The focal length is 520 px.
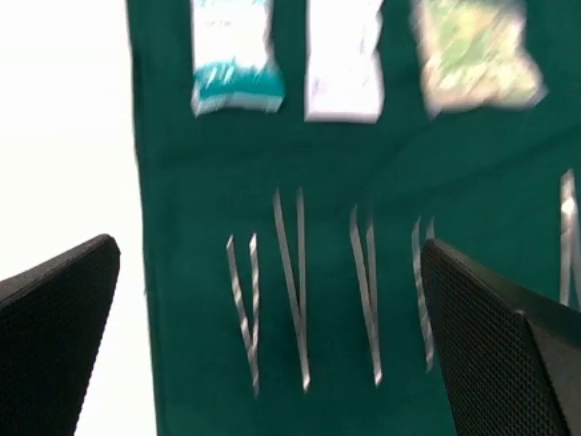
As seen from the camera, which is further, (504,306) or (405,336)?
(405,336)

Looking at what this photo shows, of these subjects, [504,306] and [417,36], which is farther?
[417,36]

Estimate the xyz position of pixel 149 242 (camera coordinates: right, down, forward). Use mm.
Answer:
(-92, 15, 343)

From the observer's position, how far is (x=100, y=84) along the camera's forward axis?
1.139 ft

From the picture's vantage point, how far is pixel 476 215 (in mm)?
371

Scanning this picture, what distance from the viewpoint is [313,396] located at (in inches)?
13.69

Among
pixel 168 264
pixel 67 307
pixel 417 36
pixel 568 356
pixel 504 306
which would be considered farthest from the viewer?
pixel 417 36

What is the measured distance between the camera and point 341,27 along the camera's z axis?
0.360 metres

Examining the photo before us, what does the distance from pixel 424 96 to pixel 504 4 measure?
90 mm

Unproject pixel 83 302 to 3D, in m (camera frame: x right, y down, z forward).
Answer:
(-0.049, 0.020, 0.125)

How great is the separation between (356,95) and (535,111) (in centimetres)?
13.7

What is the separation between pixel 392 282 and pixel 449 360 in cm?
23.5

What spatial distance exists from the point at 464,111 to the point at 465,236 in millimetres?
90

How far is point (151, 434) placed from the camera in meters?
0.337

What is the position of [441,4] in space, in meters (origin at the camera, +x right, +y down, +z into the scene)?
(0.108, -0.152, 0.361)

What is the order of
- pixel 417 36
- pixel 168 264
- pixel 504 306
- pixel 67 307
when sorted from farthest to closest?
pixel 417 36
pixel 168 264
pixel 67 307
pixel 504 306

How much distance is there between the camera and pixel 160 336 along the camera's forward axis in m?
0.339

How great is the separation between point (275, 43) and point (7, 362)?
0.307m

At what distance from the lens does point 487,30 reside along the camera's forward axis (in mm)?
362

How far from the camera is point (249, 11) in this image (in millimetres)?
348

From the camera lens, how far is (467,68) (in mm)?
357

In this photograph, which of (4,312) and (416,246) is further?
(416,246)

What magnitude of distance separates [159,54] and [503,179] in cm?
25.9
